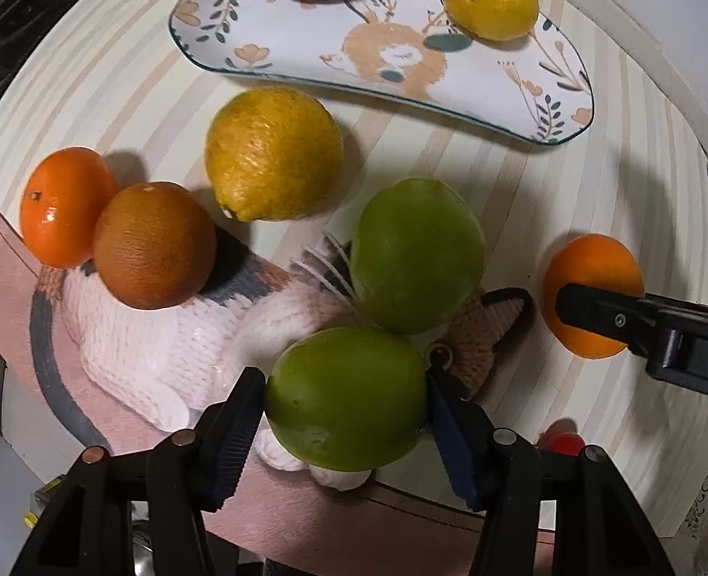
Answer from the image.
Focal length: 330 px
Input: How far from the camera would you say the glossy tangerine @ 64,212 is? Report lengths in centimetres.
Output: 10.2 centimetres
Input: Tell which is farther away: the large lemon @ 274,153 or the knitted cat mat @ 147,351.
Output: the knitted cat mat
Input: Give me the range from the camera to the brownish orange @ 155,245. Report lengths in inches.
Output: 4.0 inches
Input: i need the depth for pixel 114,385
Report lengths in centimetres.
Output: 13.9 centimetres
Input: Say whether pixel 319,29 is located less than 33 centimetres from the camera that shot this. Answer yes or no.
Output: yes
